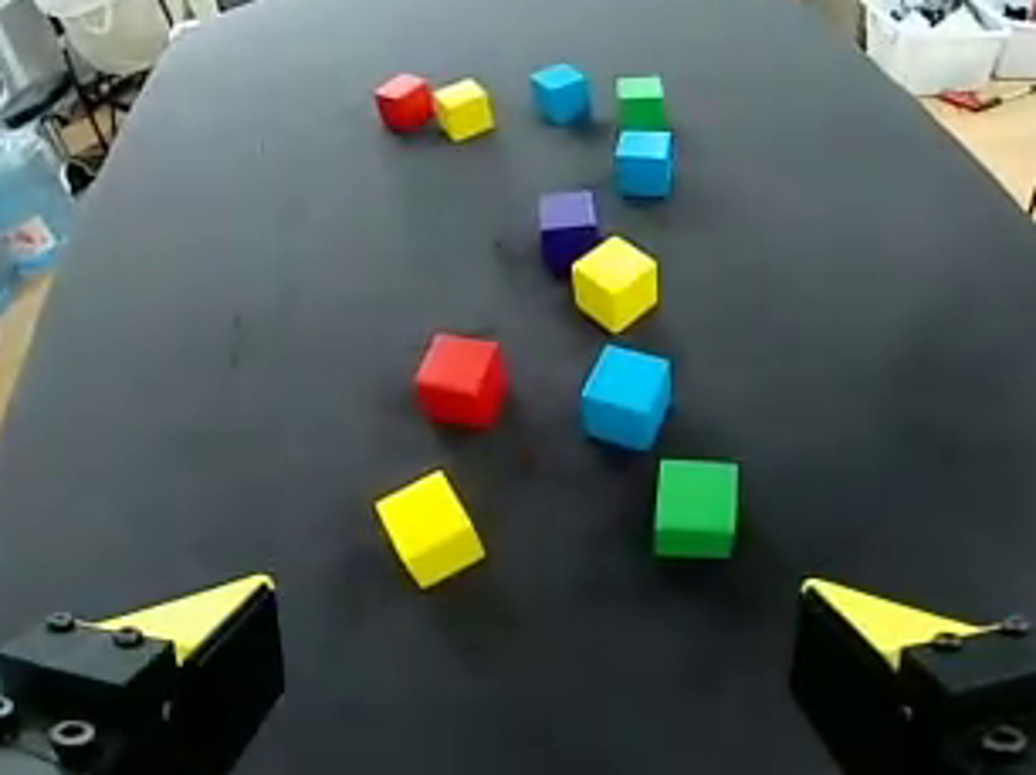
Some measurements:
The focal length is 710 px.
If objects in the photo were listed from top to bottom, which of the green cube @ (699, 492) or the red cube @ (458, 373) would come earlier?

the red cube

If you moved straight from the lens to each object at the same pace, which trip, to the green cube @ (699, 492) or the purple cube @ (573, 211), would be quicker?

the green cube

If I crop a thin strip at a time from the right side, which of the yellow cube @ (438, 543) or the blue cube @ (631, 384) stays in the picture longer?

the yellow cube

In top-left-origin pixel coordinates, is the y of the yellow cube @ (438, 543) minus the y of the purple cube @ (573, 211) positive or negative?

positive

